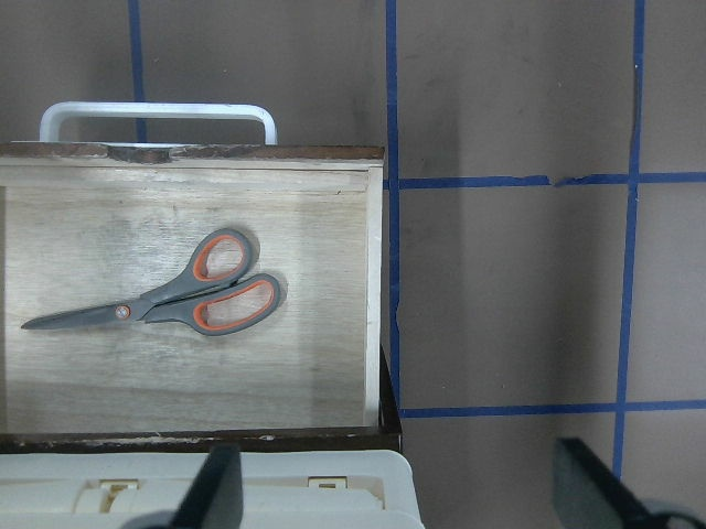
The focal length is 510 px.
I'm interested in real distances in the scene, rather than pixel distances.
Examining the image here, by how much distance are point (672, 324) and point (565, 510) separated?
1.544 ft

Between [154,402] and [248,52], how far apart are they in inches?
12.71

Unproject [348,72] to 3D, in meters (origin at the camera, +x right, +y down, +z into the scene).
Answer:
(-0.006, -0.184, 0.483)

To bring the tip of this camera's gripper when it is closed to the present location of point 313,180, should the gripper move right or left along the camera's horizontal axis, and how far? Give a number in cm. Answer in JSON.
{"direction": "left", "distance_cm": 4.1}

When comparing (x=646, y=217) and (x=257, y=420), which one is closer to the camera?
(x=257, y=420)

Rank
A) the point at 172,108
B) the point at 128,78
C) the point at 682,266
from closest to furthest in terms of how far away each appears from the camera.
the point at 172,108 → the point at 128,78 → the point at 682,266

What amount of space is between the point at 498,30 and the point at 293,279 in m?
0.306

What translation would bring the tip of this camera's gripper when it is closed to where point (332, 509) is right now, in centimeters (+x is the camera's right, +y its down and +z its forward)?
(-2.4, 6.9, 10.5)

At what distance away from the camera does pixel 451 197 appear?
50.1 cm

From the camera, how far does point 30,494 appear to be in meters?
0.284

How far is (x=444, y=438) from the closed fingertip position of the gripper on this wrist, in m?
0.404

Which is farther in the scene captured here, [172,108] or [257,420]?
[257,420]

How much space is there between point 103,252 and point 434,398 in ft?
1.119

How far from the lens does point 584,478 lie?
12.4 centimetres

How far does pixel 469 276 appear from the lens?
1.681 ft

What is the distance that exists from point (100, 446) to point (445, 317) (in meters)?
0.326

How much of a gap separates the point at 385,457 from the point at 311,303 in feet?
0.439

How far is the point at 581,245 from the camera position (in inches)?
20.06

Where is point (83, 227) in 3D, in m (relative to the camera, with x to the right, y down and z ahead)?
(-0.207, -0.030, 0.391)

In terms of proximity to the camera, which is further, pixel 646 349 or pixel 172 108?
pixel 646 349

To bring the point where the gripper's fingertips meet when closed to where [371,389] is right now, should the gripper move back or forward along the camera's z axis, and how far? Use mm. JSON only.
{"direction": "forward", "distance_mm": 193}

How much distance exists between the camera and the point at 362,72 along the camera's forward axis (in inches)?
19.03

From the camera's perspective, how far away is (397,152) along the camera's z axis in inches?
19.46

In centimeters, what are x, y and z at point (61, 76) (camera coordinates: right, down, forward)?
(-27.7, -18.0, 48.2)

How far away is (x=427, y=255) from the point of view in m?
0.509

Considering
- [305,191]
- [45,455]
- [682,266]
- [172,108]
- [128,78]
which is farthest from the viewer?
[682,266]

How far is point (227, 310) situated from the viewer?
395 mm
